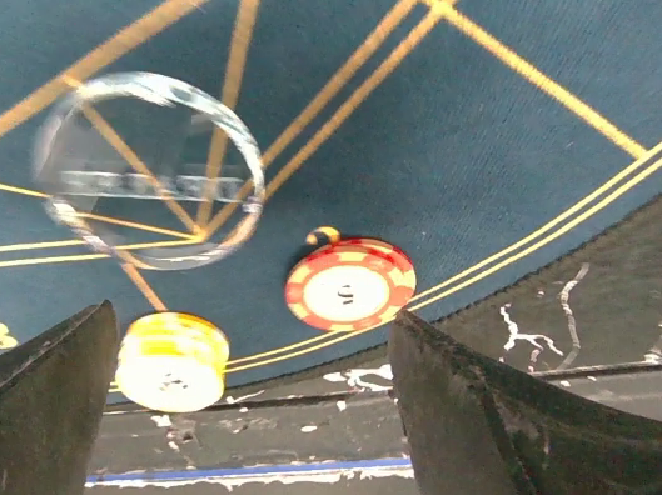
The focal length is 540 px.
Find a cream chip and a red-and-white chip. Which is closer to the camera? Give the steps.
Cream chip: pixel (170, 361), depth ≈ 20.1 cm
Red-and-white chip: pixel (349, 285), depth ≈ 18.1 cm
Depths: 18.1 < 20.1
Closer to the camera: red-and-white chip
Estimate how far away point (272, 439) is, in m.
0.286
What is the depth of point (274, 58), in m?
0.134
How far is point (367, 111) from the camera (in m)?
0.142
